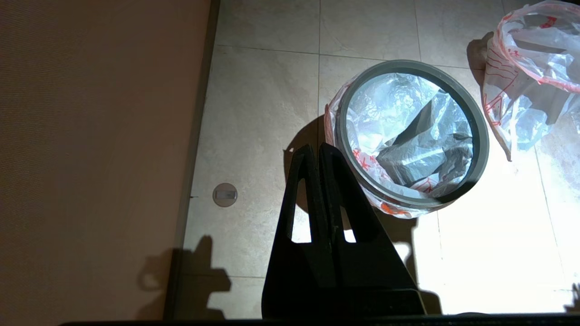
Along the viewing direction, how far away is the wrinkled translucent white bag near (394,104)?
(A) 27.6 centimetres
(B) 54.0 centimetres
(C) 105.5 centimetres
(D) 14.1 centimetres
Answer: (B) 54.0 centimetres
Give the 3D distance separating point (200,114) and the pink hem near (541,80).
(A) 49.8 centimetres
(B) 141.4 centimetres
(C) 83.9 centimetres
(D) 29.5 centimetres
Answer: (C) 83.9 centimetres
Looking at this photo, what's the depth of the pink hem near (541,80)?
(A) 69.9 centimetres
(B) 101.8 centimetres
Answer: (A) 69.9 centimetres
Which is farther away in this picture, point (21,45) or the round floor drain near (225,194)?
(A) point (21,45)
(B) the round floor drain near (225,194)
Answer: (B) the round floor drain near (225,194)
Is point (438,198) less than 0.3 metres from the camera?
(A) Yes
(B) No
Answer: (B) No
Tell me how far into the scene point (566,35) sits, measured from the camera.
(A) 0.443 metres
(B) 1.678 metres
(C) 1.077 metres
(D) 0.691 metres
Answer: (D) 0.691 metres
